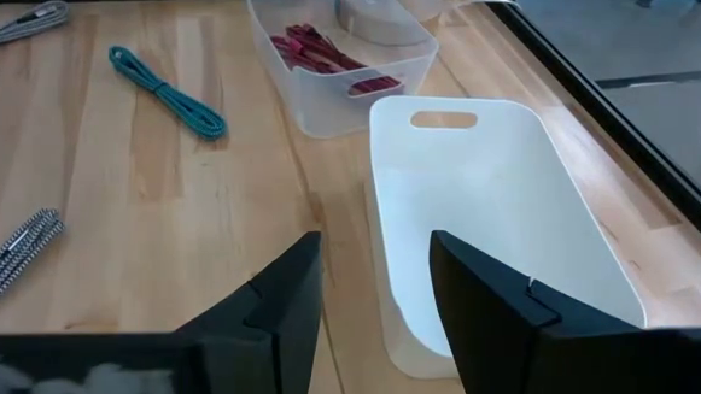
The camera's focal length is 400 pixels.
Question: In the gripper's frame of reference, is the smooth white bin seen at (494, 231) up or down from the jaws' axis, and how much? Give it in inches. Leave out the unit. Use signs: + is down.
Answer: 3.8

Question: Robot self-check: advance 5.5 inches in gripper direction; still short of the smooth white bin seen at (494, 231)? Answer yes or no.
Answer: yes

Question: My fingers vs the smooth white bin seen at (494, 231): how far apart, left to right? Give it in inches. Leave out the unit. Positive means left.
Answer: -4.5

